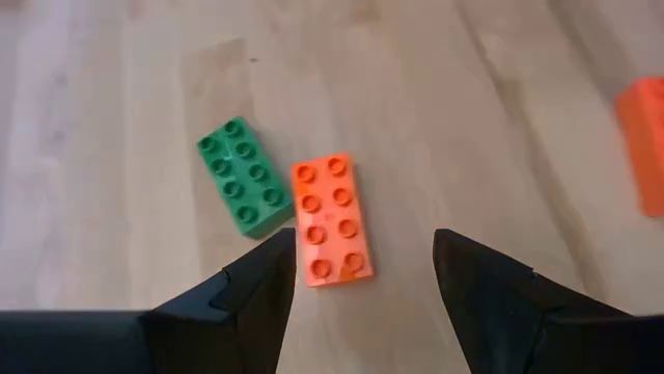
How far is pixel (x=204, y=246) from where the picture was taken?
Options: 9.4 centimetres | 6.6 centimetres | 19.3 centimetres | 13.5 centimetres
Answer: 19.3 centimetres
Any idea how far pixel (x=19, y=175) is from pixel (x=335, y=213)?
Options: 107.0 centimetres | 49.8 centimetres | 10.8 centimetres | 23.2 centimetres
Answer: 23.2 centimetres
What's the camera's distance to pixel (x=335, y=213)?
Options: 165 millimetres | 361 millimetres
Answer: 165 millimetres
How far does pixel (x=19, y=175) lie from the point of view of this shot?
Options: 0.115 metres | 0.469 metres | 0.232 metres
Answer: 0.232 metres
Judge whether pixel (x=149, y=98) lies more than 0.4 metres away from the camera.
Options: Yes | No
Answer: No
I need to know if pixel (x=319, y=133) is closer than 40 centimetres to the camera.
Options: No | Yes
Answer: Yes
